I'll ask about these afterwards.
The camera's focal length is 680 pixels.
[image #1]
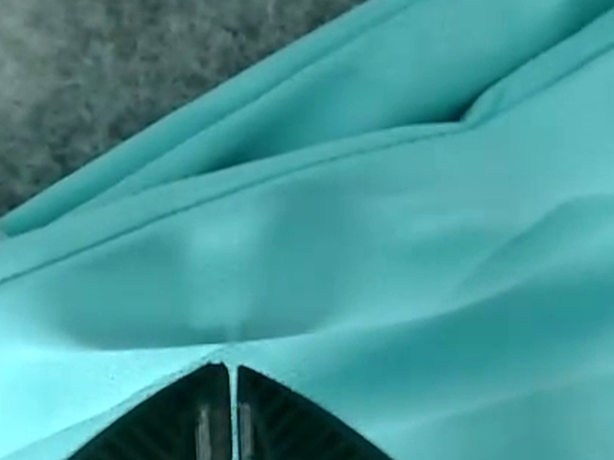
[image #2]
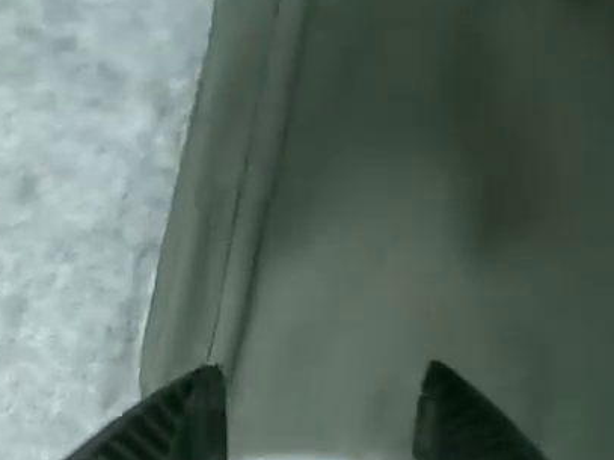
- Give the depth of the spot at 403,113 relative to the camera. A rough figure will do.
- 0.15 meters
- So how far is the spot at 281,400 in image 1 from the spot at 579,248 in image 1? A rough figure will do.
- 0.07 meters
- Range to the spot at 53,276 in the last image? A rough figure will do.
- 0.16 meters
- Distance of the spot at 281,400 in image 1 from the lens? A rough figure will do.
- 0.12 meters
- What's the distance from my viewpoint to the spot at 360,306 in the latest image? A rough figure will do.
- 0.16 meters
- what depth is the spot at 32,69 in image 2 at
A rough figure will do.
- 0.14 meters
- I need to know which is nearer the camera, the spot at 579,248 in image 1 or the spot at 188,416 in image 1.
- The spot at 188,416 in image 1
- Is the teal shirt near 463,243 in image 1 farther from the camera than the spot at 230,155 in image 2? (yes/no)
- No
